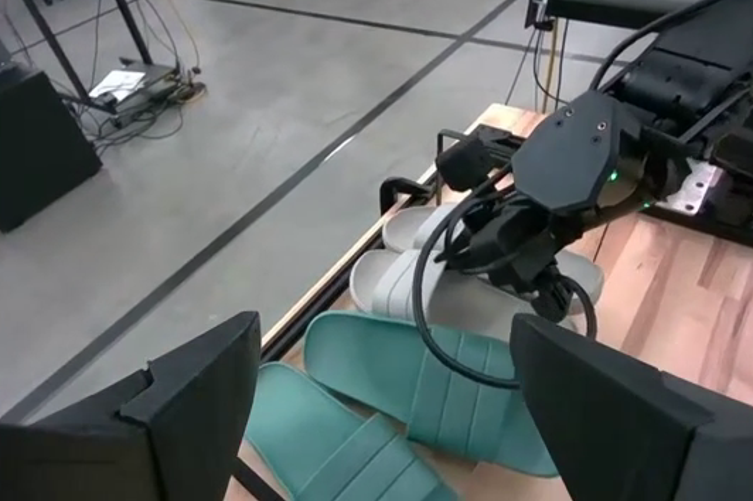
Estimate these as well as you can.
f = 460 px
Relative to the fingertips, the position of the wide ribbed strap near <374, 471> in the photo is lower.
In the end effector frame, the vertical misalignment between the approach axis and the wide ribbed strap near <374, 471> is 241 millimeters down.
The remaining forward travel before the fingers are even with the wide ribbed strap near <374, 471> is 192 millimeters.
